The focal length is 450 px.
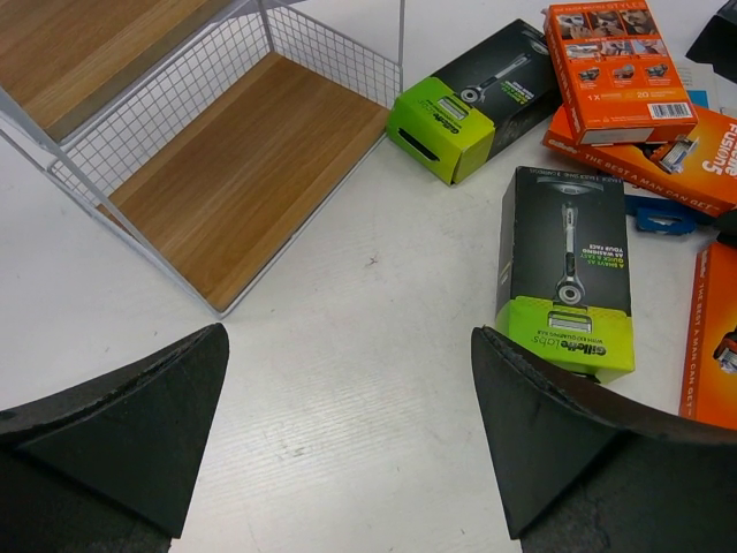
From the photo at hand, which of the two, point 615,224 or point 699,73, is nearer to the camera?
point 615,224

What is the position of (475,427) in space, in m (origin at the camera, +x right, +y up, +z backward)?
(0.092, -0.123, -0.379)

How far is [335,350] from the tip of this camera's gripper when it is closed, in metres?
0.266

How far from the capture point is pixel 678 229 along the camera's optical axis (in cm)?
42.7

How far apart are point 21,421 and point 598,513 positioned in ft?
0.302

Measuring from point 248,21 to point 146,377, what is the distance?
2.034 ft

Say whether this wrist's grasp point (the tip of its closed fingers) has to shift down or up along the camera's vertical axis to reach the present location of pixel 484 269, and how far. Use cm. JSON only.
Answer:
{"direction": "up", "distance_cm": 2.9}

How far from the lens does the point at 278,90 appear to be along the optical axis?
1.729ft

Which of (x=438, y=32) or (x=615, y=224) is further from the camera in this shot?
(x=438, y=32)

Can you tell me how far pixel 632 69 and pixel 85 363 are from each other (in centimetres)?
58.1

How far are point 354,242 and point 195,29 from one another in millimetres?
249

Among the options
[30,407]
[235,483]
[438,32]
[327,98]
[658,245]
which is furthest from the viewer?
[438,32]

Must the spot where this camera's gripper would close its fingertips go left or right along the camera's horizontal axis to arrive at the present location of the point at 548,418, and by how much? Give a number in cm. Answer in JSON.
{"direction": "right", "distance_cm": 4.1}

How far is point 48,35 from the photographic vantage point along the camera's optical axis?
0.764 feet

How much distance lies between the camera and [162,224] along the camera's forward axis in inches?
18.01

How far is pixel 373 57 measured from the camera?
1.818 feet

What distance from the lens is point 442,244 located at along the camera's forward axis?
450 millimetres

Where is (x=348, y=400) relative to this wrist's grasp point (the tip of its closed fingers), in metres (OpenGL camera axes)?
(-0.010, -0.086, -0.243)

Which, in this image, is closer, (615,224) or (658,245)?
(615,224)

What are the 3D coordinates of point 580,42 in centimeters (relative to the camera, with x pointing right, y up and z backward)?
(21.3, 23.7, -44.3)

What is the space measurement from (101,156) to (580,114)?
0.474m

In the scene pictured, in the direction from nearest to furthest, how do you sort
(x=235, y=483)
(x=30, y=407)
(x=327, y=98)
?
1. (x=30, y=407)
2. (x=235, y=483)
3. (x=327, y=98)

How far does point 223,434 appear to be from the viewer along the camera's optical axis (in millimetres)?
385

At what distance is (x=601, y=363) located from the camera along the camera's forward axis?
1.126ft

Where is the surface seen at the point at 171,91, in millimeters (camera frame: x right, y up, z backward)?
(-233, 227, -537)

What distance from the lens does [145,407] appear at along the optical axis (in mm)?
95

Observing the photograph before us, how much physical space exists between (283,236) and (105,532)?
37.8 centimetres
